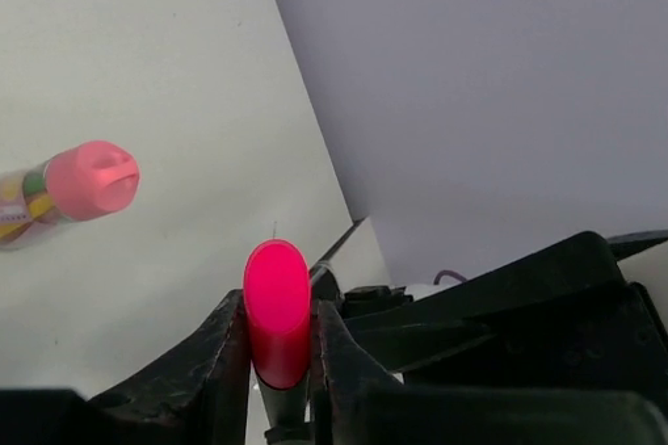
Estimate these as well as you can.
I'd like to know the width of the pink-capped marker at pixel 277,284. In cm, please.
about 1.5 centimetres
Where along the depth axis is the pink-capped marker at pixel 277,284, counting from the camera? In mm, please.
about 121 millimetres
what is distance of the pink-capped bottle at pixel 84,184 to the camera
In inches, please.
about 11.0 inches
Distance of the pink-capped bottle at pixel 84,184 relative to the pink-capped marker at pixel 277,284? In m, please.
about 0.200 metres
